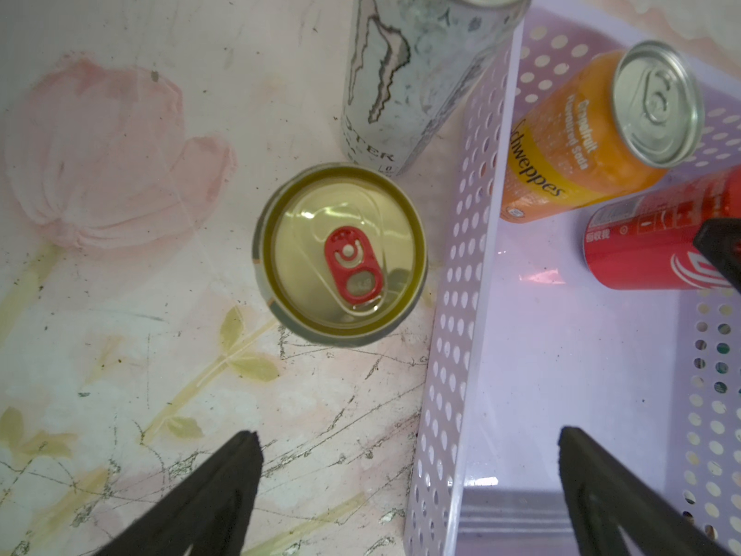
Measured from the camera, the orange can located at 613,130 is 137 mm away.
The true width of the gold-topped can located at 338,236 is 57 mm.
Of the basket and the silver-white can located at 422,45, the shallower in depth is the silver-white can.
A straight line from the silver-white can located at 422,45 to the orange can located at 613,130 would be 94 mm long.
